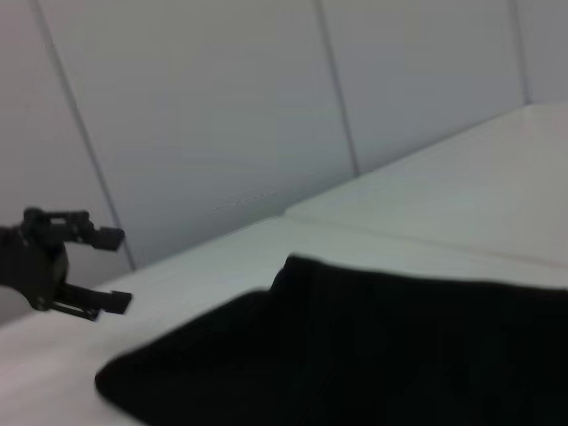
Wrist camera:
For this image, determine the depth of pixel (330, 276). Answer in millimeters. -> Maybe 585mm.
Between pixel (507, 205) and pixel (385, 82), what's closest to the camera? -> Going with pixel (507, 205).
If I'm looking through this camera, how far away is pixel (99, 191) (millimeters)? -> Somewhere near 847mm.
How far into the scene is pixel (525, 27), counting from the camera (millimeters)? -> Around 1061mm.
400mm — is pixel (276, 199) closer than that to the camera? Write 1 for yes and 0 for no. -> 0
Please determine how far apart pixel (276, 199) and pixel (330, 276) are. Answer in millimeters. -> Somewhere around 378mm.
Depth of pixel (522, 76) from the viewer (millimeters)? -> Looks like 1102mm.
